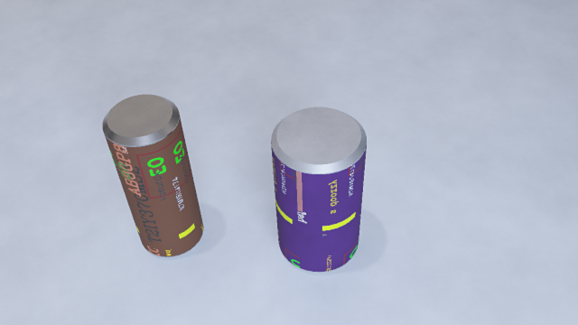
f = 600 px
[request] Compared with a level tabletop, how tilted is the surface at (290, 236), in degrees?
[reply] 90
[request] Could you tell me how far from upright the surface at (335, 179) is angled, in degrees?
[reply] 0
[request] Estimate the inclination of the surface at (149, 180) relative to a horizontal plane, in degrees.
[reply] 90
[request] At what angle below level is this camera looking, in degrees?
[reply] 46
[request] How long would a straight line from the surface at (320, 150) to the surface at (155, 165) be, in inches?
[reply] 4.5
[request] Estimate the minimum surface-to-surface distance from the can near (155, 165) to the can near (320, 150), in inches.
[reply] 2.5
